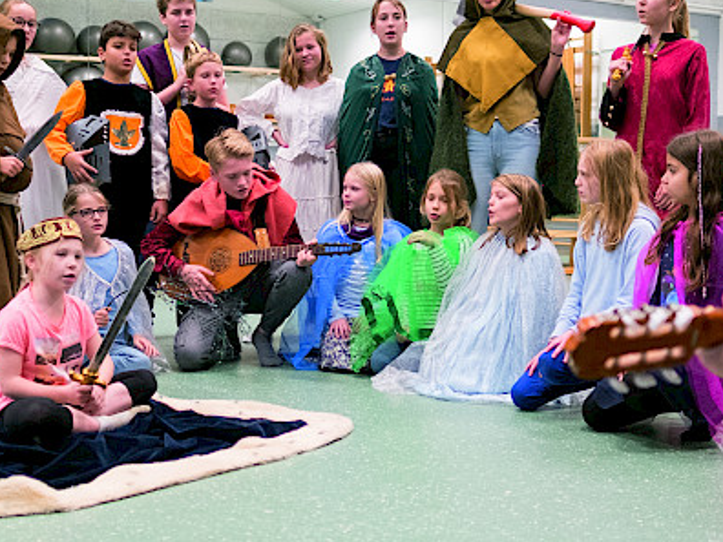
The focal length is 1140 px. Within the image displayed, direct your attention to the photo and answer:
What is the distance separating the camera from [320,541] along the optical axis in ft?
7.31

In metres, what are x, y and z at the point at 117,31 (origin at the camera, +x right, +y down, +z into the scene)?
(-0.99, -0.97, 4.73)

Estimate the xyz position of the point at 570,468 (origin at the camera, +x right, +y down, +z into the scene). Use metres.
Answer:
(0.53, 0.50, 2.86)

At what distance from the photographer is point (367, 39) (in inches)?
314

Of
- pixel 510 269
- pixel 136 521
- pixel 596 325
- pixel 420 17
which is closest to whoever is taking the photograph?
pixel 596 325

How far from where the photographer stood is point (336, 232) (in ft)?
15.7

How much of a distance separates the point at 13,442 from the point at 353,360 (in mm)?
1915

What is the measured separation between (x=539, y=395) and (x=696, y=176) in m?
0.94

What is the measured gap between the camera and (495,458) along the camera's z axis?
297cm

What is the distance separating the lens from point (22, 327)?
9.70 feet

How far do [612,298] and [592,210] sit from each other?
1.07 feet

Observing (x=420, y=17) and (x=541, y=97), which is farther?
(x=420, y=17)

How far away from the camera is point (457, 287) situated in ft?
13.7

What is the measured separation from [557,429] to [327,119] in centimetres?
226

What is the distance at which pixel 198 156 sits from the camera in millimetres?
5041

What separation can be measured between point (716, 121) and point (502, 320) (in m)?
7.14

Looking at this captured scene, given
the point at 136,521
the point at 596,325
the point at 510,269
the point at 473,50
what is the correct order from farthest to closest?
the point at 473,50
the point at 510,269
the point at 136,521
the point at 596,325

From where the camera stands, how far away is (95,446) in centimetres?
292

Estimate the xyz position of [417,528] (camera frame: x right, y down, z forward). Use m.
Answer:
(0.11, 0.53, 2.31)

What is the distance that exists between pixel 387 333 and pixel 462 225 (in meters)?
0.53

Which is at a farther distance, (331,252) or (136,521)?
(331,252)

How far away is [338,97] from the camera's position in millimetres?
5205

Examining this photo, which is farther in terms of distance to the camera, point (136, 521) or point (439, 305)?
point (439, 305)
